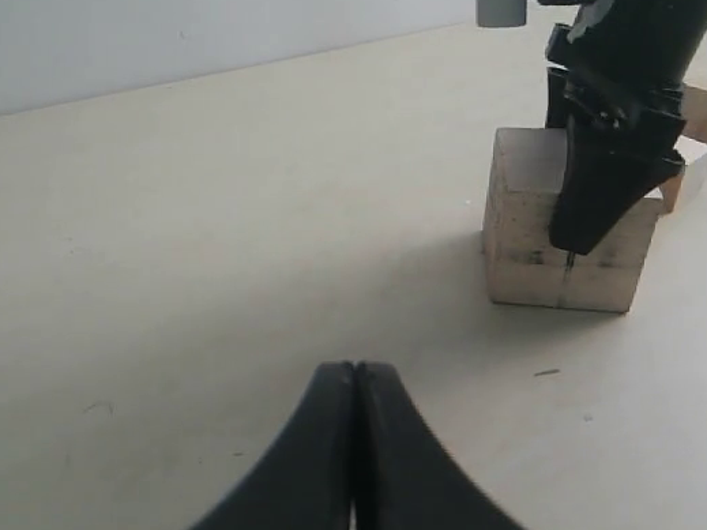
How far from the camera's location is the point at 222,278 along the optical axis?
416mm

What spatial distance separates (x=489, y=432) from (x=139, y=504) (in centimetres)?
15.9

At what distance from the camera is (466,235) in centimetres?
43.8

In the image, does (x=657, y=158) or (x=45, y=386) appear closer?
(x=657, y=158)

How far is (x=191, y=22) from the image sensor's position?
2.131 feet

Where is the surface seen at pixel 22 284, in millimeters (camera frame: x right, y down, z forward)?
(-205, 12, 420)

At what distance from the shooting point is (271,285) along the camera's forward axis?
407mm

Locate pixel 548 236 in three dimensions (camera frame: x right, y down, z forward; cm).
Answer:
(10.2, -1.5, 35.3)

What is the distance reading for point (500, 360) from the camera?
0.351m

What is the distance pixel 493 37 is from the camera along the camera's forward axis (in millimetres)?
735

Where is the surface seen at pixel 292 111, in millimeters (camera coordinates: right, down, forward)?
(-56, -141, 606)

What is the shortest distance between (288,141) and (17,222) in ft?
0.702

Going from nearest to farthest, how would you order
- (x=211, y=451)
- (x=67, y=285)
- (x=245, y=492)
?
1. (x=245, y=492)
2. (x=211, y=451)
3. (x=67, y=285)

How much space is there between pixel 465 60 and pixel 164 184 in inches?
13.79

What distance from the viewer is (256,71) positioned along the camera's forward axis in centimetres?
68.6

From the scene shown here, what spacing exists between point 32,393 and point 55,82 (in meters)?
0.381

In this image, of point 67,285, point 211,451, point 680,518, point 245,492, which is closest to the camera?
point 245,492

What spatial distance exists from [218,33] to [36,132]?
200 millimetres

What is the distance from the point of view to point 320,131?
57.2 centimetres

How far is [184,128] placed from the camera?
23.10 inches

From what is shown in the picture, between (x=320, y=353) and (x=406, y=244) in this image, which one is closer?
(x=320, y=353)

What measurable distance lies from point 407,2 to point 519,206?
47.8cm

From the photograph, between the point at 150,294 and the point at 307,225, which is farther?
the point at 307,225
